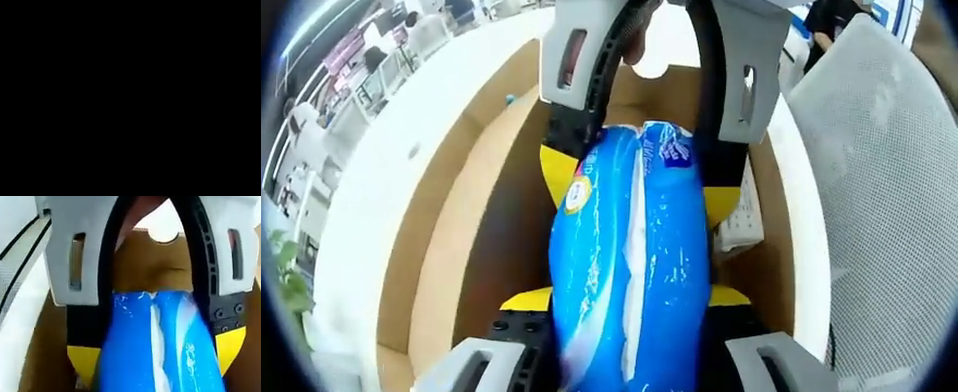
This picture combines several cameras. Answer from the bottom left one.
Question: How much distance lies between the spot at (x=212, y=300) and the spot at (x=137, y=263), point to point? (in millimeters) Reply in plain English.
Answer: As the crow flies, the spot at (x=212, y=300) to the spot at (x=137, y=263) is 126 mm.

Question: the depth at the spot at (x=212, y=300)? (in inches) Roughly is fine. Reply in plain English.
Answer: The spot at (x=212, y=300) sits 4 in from the camera.

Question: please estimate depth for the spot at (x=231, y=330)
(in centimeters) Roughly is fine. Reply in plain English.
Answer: In this image, the depth of the spot at (x=231, y=330) is roughly 10 cm.

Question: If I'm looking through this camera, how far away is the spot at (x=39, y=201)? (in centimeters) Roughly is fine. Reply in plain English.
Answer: The spot at (x=39, y=201) lies at roughly 202 cm from the camera.

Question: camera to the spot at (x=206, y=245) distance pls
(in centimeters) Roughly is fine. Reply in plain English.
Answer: Measured from the camera, the spot at (x=206, y=245) is 9 cm away.

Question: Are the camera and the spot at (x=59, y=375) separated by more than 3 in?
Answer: yes

